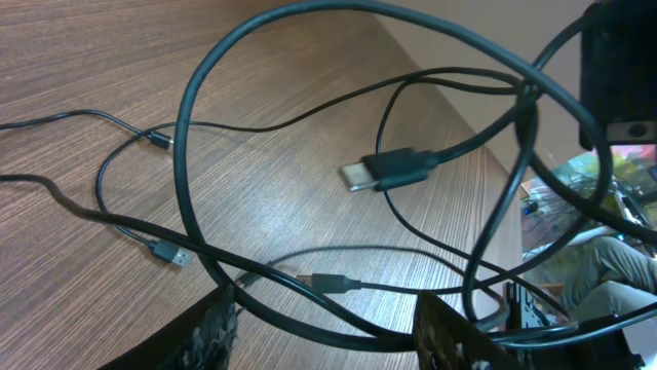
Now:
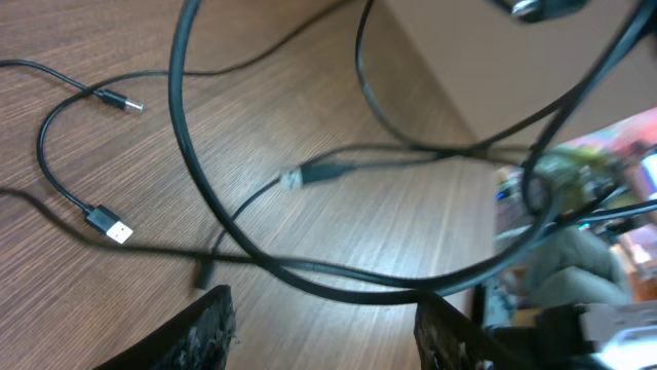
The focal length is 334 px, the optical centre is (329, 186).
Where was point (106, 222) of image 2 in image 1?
[169, 253]
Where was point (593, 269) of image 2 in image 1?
[635, 283]
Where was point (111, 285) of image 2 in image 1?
[174, 310]
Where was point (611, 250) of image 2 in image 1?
[652, 261]
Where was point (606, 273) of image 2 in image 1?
[649, 286]
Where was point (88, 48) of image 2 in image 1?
[145, 107]
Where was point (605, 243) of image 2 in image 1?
[643, 254]
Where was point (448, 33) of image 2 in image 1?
[455, 59]
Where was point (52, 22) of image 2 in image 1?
[117, 89]
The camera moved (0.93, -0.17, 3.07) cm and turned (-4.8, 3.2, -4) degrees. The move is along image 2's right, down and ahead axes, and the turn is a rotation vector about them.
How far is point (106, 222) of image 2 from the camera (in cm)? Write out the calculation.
Same point in image 1: (169, 253)
Lens distortion: small
Corrected for the turn = (169, 253) rotated by (4.8, -3.2, 4) degrees = (144, 214)
Disparity in x = 144 − 106 = 38 px
Pixels from centre = 144 − 329 = -185 px
Depth = (focal length × move right − pixels from centre × move ahead) ÷ disparity = (334 × 0.93 − (-185) × 3.07) ÷ 38 = (310.62 − (-567.95)) ÷ 38 = 878.57 ÷ 38 = 23.1 cm
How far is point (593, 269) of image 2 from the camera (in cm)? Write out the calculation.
Same point in image 1: (635, 283)
Lens distortion: small
Corrected for the turn = (635, 283) rotated by (4.8, -3.2, 4) degrees = (590, 268)
Disparity in x = 590 − 593 = -3 px, too small to triangulate
Estimated depth ≈ 161.5 cm
